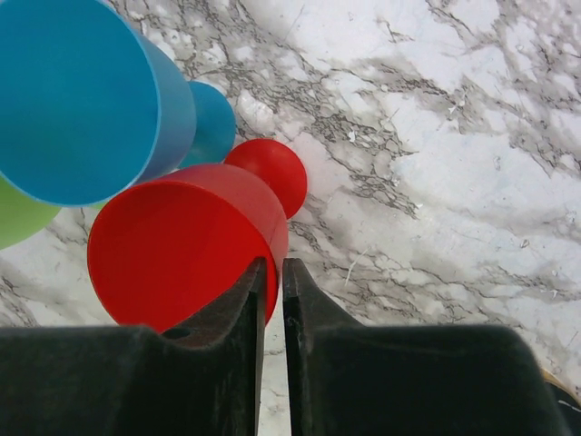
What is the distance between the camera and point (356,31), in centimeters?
28.7 centimeters
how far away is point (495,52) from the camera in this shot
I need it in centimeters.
28.9 centimeters
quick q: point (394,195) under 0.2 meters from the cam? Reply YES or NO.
NO
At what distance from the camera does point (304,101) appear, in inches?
11.7 inches
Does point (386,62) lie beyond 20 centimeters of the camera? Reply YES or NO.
YES
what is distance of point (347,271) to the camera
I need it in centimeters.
32.7 centimeters
